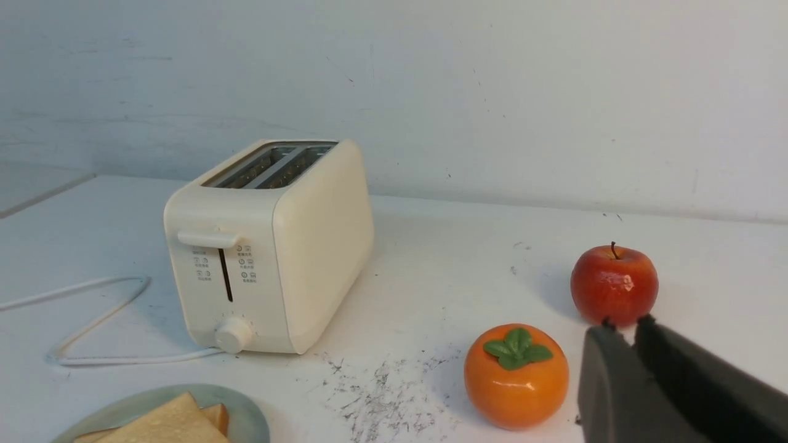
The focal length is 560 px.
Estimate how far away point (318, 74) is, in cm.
87.3
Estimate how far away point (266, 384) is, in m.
0.53
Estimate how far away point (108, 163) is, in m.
1.14
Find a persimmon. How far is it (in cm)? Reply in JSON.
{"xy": [515, 360], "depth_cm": 43.5}
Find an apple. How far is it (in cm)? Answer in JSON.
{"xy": [614, 283], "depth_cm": 51.3}
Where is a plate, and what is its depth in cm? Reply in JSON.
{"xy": [236, 402], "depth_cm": 49.0}
